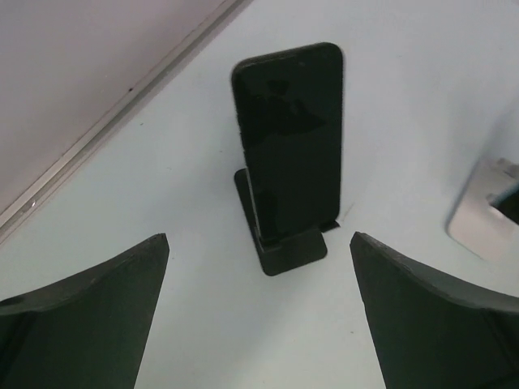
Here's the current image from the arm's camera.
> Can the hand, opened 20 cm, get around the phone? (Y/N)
Y
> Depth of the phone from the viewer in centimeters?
19.6
